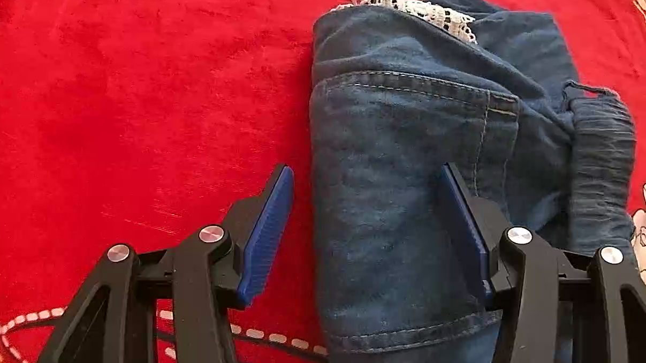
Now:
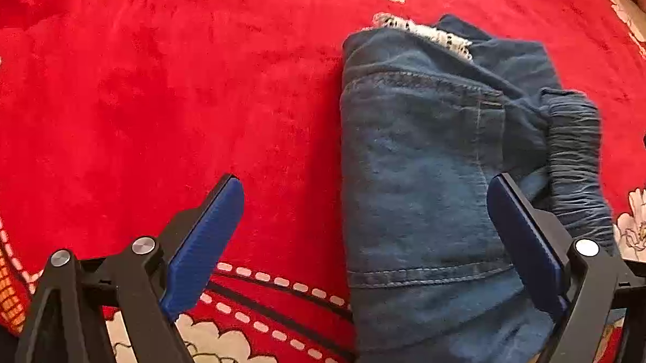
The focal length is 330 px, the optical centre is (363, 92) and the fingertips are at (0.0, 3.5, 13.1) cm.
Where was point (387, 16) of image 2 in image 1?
out of view
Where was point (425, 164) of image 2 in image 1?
[415, 195]
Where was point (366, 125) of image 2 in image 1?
[339, 147]
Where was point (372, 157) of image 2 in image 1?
[348, 193]
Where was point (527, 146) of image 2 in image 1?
[543, 167]
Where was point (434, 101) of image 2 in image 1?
[428, 112]
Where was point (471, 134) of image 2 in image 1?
[473, 153]
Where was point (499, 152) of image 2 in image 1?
[502, 171]
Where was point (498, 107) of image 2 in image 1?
[511, 119]
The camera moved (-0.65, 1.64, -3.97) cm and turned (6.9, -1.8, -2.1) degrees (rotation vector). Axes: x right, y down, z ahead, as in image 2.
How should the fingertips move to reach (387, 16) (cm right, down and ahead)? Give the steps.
Match in image 1: out of view, so can't triangulate
Estimated depth ≈ 19.9 cm
Right of the camera = (x − centre x) × depth / focal length = (387 − 363) × 19.9 / 330 = 1.4 cm
Down from the camera = (y − centre y) × depth / focal length = (16 − 92) × 19.9 / 330 = -4.6 cm
From the fingertips = (right, down, depth) − fingertips = (1.4, -4.6, 19.9) − (0.0, 3.5, 13.1) = (1.4, -8.1, 6.8) cm
Between the fingers? no
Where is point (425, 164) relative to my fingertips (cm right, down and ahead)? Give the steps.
Match in image 1: (415, 195)
Lens distortion: small
Corrected for the turn = (415, 195) rotated by (-6.9, 1.8, 2.1) degrees = (424, 243)
Parallax in y = 243 − 164 = 79 px
Pixels from centre = 243 − 92 = 151 px
Depth = (focal length × move down − pixels from centre × move ahead) / parallax = (330 × 1.64 − 151 × (-3.97)) / 79 = (541.2 − (-599.47)) / 79 = 1140.67 / 79 = 14.4 cm
Right of the camera = (x − centre x) × depth / focal length = (425 − 363) × 14.4 / 330 = 2.7 cm
Down from the camera = (y − centre y) × depth / focal length = (164 − 92) × 14.4 / 330 = 3.1 cm
From the fingertips = (right, down, depth) − fingertips = (2.7, 3.1, 14.4) − (0.0, 3.5, 13.1) = (2.7, -0.4, 1.3) cm
Between the fingers? maybe
